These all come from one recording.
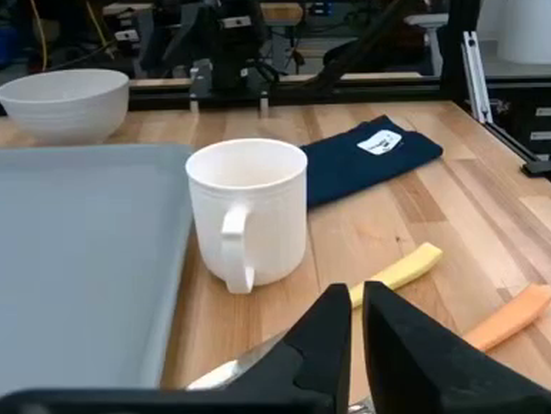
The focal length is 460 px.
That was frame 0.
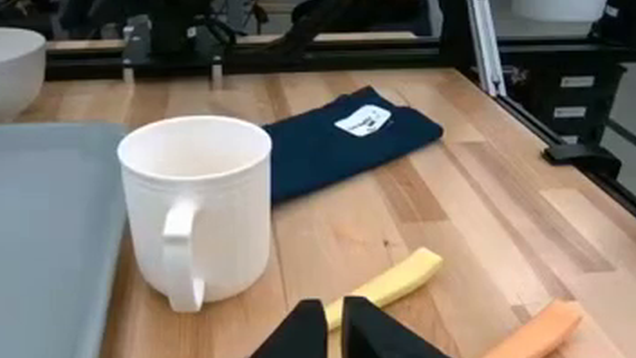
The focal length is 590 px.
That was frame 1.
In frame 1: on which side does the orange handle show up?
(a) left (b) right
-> b
